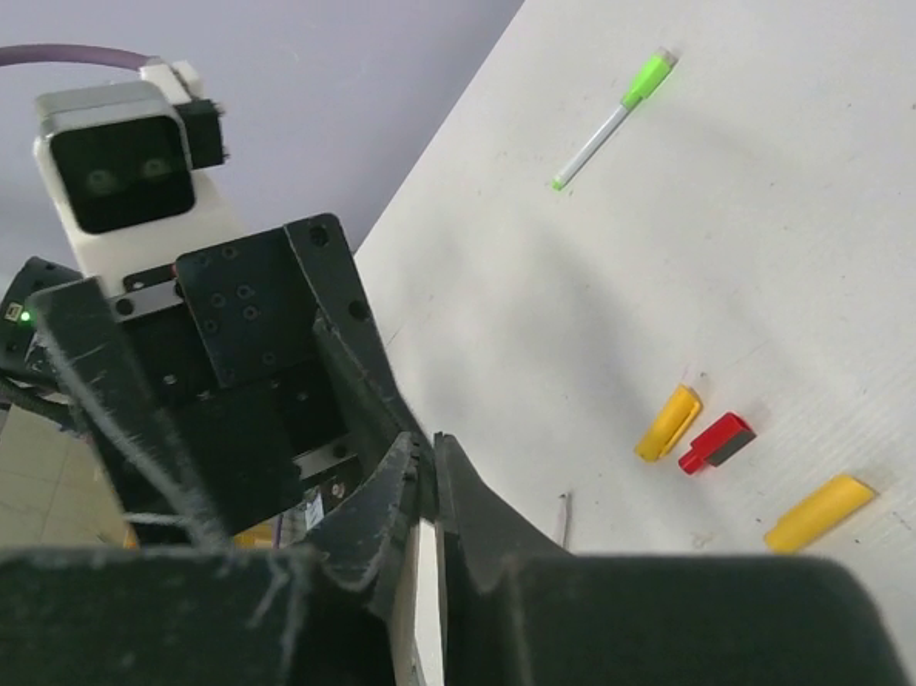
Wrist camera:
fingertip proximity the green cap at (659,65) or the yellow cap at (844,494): The yellow cap.
